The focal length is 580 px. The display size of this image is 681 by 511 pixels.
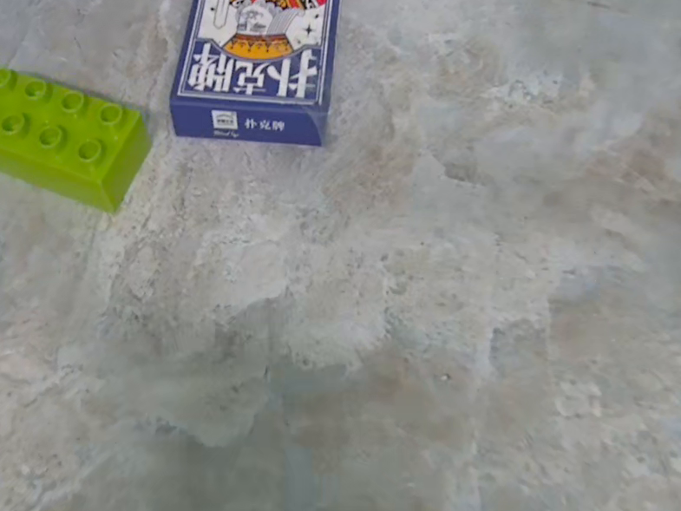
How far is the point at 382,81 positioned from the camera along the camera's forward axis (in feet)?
0.832

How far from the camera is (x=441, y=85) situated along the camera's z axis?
0.254 metres

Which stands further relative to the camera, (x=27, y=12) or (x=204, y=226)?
(x=27, y=12)

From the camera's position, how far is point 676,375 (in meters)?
0.205

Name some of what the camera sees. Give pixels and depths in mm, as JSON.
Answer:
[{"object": "blue playing-card pack", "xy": [258, 33], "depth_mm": 239}, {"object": "green brick", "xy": [55, 146], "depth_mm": 206}]

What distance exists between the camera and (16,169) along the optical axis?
218 mm

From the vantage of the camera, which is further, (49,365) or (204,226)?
(204,226)

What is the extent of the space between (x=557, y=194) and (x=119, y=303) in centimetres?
16.5

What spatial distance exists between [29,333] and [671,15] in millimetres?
288

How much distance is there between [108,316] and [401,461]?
0.360 feet

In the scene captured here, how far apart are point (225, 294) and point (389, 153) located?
0.084 meters

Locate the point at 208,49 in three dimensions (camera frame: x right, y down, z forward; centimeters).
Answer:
(-5.5, -7.7, 23.4)

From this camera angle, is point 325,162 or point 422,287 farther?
point 325,162

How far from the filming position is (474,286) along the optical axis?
0.214 meters

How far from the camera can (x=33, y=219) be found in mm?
215

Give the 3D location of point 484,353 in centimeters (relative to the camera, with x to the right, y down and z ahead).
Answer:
(4.6, 3.1, 20.3)

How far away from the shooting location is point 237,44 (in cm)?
23.6

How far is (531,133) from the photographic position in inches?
9.67
